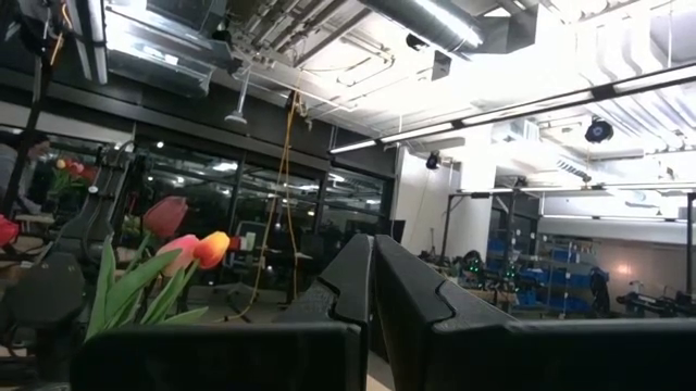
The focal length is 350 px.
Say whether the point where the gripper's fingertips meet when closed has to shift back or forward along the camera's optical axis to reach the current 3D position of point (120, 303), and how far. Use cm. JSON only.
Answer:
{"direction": "forward", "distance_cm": 22.2}

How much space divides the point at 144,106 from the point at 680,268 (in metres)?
6.843

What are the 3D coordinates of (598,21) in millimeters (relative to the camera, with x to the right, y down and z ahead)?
(1807, -1223, 2499)

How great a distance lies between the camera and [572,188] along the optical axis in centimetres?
488.2

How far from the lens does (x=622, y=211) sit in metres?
4.675

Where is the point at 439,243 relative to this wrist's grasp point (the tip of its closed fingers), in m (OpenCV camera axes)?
(1.281, 0.700, 4.774)

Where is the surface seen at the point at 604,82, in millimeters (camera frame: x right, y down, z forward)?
(1932, -824, 2617)

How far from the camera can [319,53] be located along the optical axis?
356.6 cm

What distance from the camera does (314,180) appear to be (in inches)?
198.08

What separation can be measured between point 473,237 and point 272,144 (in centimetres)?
305.0

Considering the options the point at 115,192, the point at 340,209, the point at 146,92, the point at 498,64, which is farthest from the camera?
the point at 340,209

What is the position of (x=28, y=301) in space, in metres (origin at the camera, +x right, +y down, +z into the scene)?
(-0.325, 0.112, 0.357)

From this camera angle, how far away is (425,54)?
10.913 feet

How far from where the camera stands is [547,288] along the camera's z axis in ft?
15.520

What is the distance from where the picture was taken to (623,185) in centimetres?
450.8

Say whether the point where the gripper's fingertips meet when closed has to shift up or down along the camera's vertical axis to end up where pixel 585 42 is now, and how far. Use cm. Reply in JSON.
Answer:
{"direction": "up", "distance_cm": 112.3}

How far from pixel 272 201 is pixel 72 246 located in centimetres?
441.6

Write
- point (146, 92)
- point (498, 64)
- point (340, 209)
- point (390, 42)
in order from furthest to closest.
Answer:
1. point (340, 209)
2. point (146, 92)
3. point (390, 42)
4. point (498, 64)

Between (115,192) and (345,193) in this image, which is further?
(345,193)

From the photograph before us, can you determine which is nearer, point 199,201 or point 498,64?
point 498,64

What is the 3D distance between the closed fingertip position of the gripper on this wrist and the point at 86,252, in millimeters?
503

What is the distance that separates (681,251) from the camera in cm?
430.5

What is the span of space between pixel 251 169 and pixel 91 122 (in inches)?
75.21

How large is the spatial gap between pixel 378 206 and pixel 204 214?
243.0cm

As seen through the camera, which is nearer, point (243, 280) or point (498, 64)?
point (498, 64)

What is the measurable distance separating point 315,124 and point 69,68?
2.955m

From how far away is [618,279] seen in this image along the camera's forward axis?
4496 millimetres
